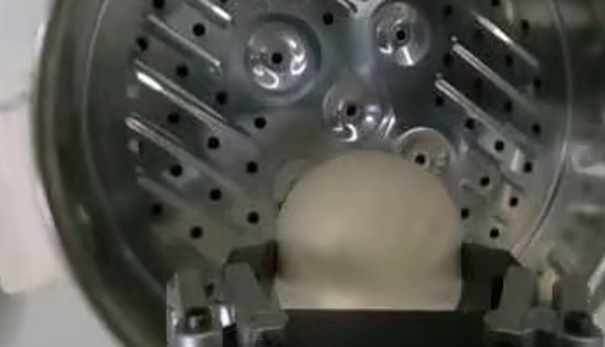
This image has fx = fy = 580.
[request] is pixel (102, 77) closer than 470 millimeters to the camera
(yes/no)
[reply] yes
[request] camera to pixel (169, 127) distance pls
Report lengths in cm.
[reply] roughly 30.3 centimeters
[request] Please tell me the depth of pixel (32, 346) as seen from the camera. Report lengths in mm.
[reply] roughly 460 millimeters
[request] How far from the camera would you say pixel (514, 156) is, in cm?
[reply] roughly 34.4 centimeters
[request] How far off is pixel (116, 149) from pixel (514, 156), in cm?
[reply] roughly 22.8 centimeters
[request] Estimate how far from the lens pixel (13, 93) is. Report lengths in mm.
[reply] roughly 425 millimeters
